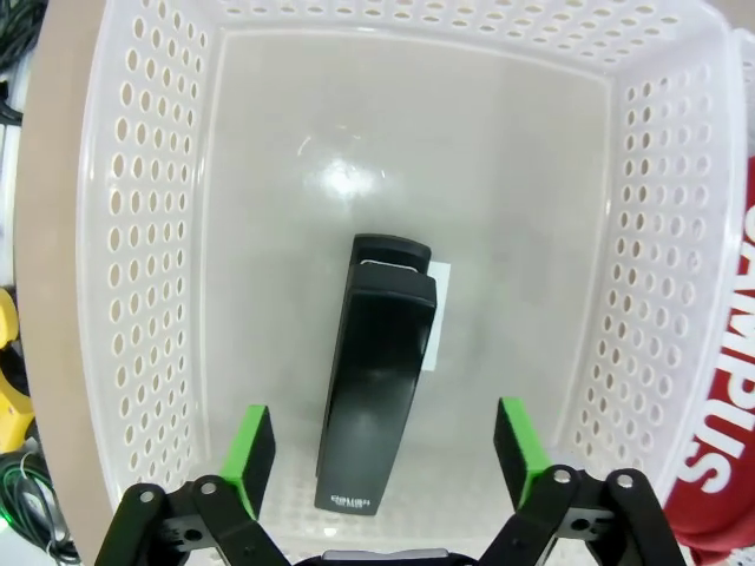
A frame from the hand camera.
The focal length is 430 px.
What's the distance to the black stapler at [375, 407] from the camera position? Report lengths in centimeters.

14.8 centimeters.

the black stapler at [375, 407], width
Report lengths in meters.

0.029 meters.

